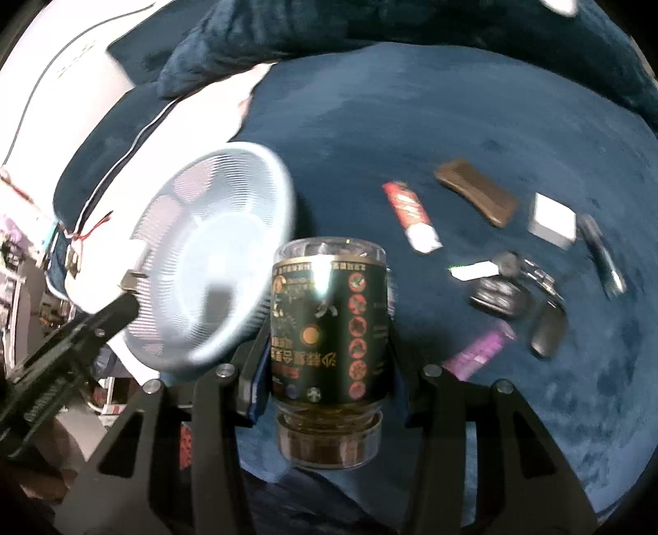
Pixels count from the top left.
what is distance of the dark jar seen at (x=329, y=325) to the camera 0.080 m
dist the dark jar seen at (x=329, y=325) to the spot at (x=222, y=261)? 0.245 m
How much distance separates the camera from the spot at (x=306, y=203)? 0.282 m
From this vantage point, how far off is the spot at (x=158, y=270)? 0.296 m
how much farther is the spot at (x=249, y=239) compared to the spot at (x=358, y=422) 0.213 m
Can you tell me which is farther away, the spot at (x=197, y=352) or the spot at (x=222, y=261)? The spot at (x=222, y=261)
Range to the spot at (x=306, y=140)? 0.329 m
